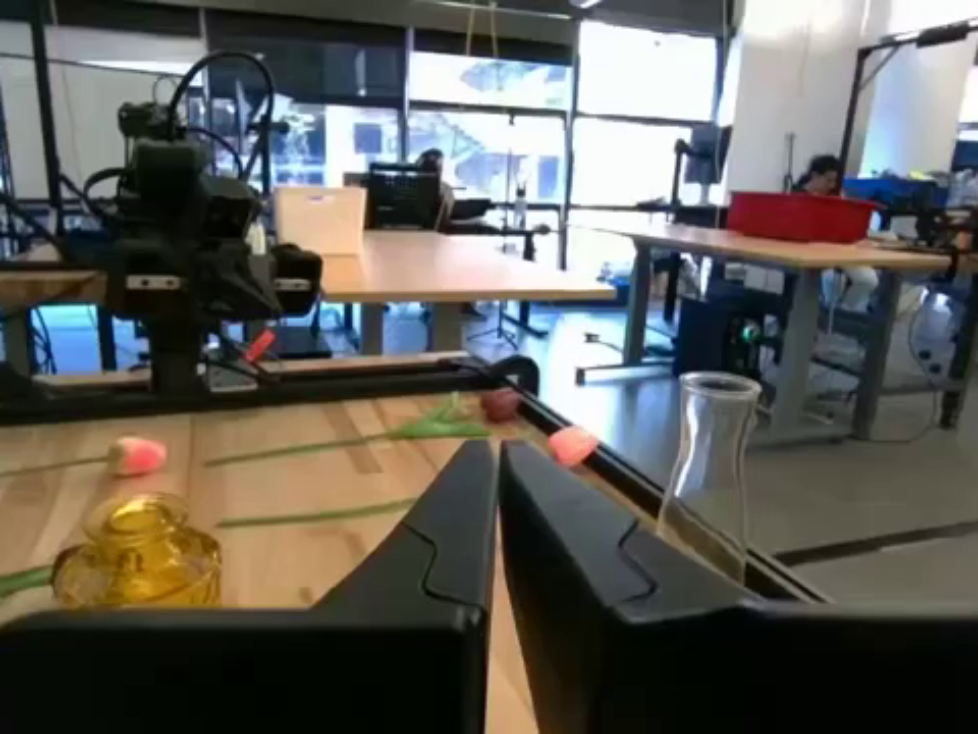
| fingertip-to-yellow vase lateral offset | Left 5.7 inches. |
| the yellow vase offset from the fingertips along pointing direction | 5.8 inches. |
